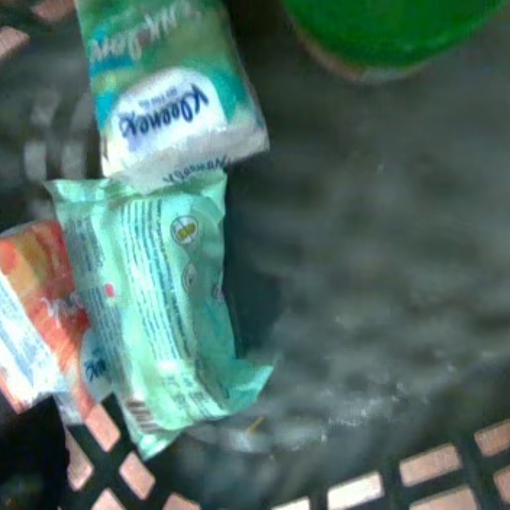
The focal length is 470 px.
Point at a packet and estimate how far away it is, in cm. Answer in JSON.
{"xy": [178, 116], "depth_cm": 14.6}
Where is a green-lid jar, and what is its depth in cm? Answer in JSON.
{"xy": [375, 31], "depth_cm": 10.8}
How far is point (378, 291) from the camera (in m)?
0.21
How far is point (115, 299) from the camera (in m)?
0.18
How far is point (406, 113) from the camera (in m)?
0.19
